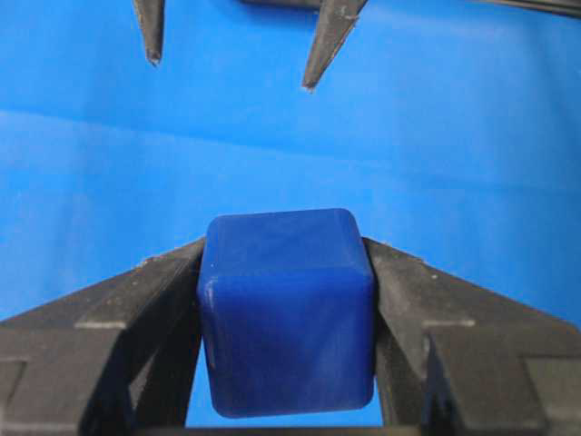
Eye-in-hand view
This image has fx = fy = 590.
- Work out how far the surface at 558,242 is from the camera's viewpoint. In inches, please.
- It's about 19.3 in away.
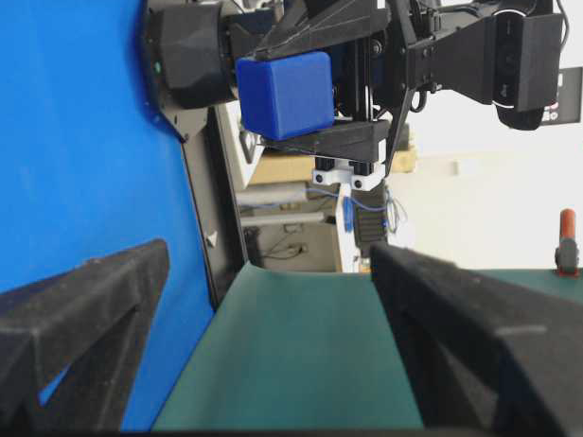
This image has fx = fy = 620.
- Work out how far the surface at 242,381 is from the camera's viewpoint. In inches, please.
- It's about 29.0 in away.
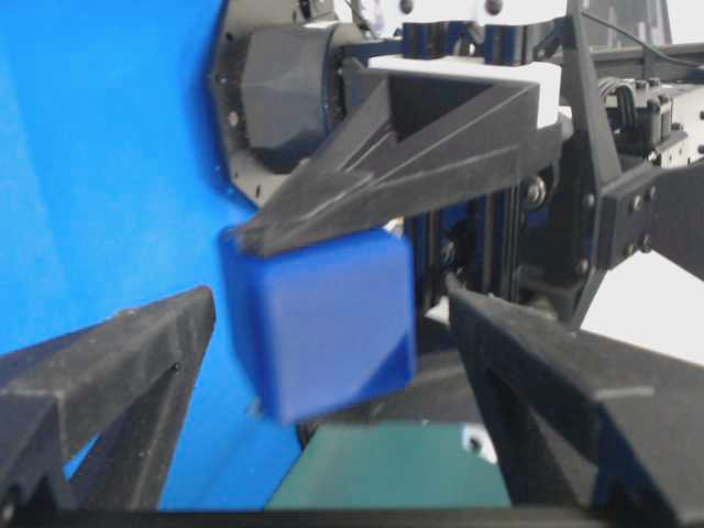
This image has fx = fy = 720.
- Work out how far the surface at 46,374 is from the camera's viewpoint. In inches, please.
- It's about 3.8 in away.
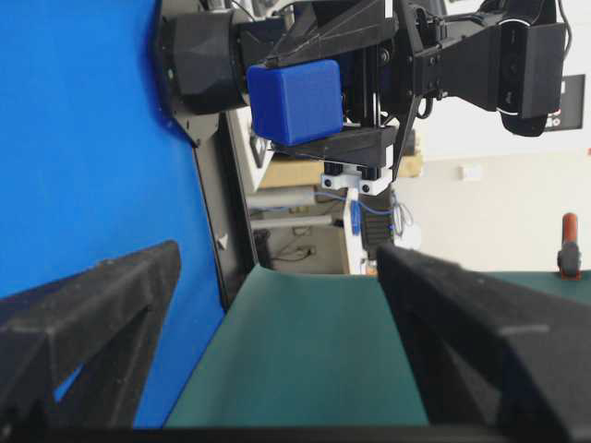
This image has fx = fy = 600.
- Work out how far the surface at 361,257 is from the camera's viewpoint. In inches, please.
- It's about 97.7 in away.
